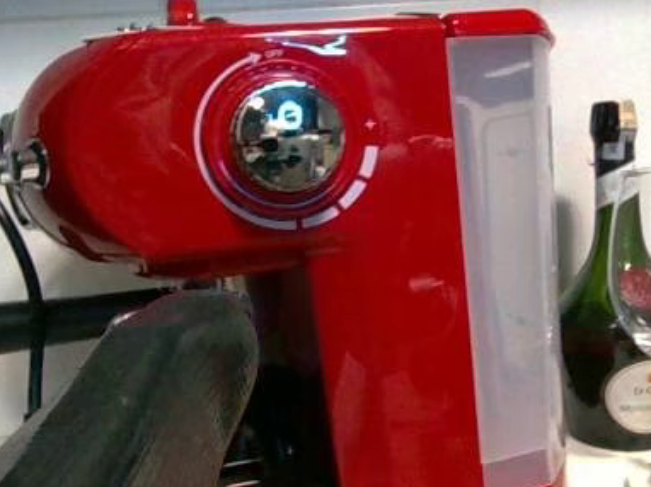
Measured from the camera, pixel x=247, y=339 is 9.5 cm away.
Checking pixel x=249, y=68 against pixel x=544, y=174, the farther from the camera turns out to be pixel x=544, y=174.
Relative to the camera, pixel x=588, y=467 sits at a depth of 42.9 cm.
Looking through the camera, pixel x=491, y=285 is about 30.1 cm away.
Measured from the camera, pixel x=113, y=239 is 27.6 cm away.
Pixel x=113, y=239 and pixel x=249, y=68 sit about 8.4 cm from each other.
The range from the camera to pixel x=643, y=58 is 53.5 cm.
